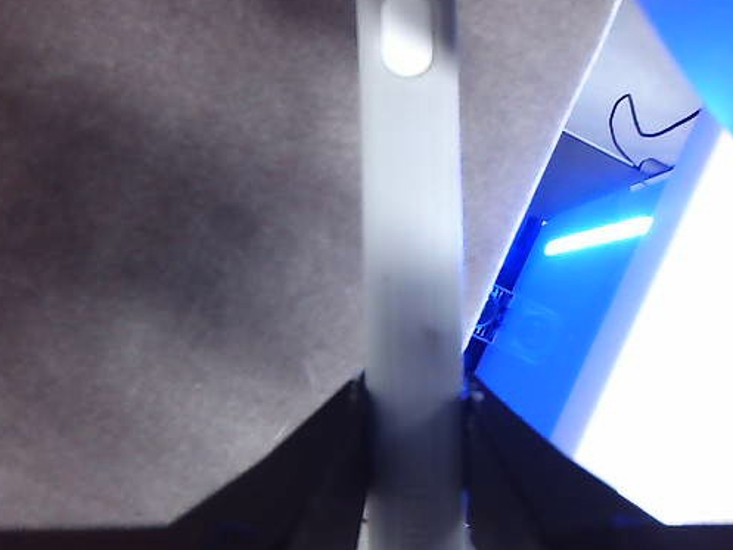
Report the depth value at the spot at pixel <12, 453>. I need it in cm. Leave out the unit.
21.2
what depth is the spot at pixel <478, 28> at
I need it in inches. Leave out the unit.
8.7
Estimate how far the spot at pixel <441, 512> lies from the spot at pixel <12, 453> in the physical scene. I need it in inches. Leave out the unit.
6.0
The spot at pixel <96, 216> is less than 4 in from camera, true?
no
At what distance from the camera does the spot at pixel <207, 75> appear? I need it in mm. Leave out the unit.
213
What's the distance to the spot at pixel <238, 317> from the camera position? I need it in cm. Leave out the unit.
21.6
